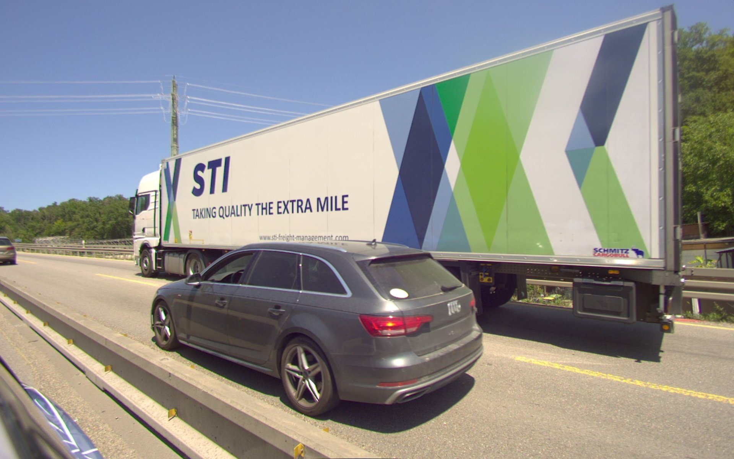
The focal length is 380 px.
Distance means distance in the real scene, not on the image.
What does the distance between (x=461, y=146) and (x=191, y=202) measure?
8.70m

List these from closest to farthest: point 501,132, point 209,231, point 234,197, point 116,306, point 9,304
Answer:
point 501,132
point 9,304
point 116,306
point 234,197
point 209,231

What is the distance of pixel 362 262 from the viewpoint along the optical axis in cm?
299

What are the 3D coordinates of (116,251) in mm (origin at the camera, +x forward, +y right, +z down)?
(25778, -16550, 1527)

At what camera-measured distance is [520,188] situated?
17.1 ft

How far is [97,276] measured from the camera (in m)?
15.6

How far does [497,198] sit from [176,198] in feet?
34.8

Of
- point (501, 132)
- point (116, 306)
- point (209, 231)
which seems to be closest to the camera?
point (501, 132)

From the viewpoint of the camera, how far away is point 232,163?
32.6ft

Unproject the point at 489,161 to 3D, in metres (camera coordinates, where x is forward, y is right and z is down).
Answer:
(5.46, 1.83, -0.93)

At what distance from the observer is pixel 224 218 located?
1024 cm

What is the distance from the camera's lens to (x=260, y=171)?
910cm

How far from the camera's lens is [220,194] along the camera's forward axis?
1036cm

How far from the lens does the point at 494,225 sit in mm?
5390

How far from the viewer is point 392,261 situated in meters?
2.93

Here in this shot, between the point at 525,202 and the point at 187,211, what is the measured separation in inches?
392

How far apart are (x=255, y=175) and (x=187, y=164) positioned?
3.69 metres

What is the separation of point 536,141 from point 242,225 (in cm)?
707

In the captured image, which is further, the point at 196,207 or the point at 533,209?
the point at 196,207

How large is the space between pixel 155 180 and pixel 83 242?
22.8 m

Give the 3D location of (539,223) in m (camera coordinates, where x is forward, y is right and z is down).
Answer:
(5.05, 2.36, -0.05)

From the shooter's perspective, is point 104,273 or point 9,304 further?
point 104,273

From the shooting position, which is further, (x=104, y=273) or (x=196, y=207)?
(x=104, y=273)
